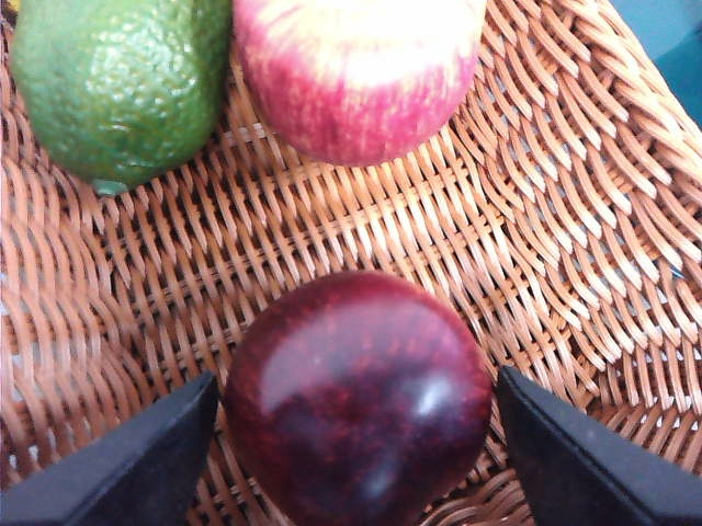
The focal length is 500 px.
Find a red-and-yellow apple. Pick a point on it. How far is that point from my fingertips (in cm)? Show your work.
Where the fingertips would meet: pixel (363, 383), depth ≈ 12.3 cm
Red-and-yellow apple: pixel (351, 76), depth ≈ 11.7 cm
Forward = object depth - fingertip depth = 11.7 - 12.3 = -0.6 cm
Right of the fingertips ≈ -0.3 cm
Down from the fingertips ≈ -7.4 cm
Distance = √(forward² + right² + down²) = √((-0.6)² + (-0.3)² + (-7.4)²) = 7.4 cm
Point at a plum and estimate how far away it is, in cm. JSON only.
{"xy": [358, 401], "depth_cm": 9.8}
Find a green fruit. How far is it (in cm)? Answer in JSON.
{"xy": [115, 83], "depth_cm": 12.6}
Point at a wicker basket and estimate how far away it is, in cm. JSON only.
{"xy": [527, 220], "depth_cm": 17.0}
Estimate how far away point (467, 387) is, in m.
0.104
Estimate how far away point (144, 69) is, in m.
0.127
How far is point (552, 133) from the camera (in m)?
0.154
